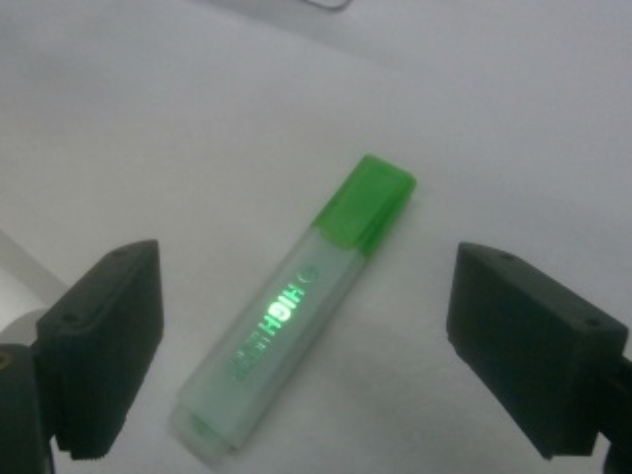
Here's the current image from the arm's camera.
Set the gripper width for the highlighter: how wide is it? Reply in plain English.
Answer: To fit around the highlighter, the fingers should spread 2.4 cm.
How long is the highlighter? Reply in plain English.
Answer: The maximum extent of the highlighter is roughly 12.2 cm.
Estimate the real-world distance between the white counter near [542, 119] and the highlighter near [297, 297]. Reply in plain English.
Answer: The highlighter lies at a distance from the white counter of about 13.7 cm.
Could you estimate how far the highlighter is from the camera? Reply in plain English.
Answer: The scene depth at the highlighter is 14.2 cm.
